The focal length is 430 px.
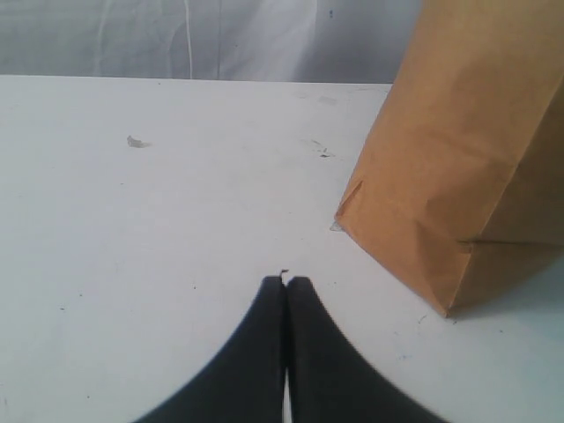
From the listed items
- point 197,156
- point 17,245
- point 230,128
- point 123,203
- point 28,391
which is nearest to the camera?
point 28,391

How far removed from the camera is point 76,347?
28.7 centimetres

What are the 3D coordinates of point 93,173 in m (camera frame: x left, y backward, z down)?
(0.194, -0.454, -0.020)

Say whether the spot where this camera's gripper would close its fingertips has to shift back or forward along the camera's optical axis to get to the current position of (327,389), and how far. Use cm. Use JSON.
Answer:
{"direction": "back", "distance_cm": 5.3}

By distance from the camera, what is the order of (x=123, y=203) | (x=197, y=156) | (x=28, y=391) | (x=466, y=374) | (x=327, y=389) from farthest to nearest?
(x=197, y=156) → (x=123, y=203) → (x=466, y=374) → (x=28, y=391) → (x=327, y=389)

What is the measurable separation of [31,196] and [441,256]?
366 mm

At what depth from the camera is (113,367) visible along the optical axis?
0.278 m

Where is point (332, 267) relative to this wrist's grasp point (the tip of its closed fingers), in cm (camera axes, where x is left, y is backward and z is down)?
(-4.4, -25.5, 3.3)

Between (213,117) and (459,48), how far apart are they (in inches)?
15.33

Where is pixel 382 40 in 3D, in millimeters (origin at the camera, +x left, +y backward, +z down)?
(-185, -791, -275)

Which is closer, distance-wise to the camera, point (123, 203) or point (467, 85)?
point (467, 85)

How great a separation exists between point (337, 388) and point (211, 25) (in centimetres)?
72.7

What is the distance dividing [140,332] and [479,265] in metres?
0.246

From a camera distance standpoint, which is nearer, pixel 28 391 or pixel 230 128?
pixel 28 391

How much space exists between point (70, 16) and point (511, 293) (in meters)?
0.702

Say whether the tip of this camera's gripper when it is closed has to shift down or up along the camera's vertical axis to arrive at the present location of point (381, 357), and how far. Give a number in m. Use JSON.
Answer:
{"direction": "down", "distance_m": 0.084}

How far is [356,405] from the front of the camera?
6.3 centimetres

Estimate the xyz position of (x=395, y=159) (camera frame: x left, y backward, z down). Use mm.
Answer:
(-89, -337, -26)

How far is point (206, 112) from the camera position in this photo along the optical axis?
0.616m

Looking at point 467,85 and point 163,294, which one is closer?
point 467,85

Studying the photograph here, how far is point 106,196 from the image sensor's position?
16.74 inches

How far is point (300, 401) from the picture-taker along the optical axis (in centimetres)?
6.7

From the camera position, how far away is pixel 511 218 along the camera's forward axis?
29.1 cm

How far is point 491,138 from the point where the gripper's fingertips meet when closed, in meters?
0.207

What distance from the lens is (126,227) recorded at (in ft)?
1.277

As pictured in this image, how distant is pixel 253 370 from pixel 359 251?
0.333 metres

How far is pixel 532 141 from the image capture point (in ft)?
0.838
